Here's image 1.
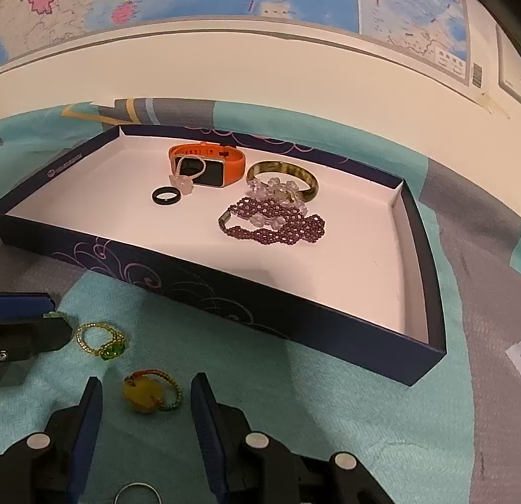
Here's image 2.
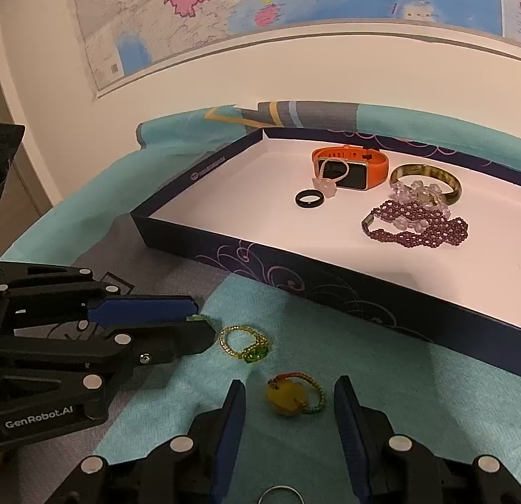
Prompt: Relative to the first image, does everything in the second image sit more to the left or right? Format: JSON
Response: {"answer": "right"}

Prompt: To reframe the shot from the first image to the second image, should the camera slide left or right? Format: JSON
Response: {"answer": "left"}

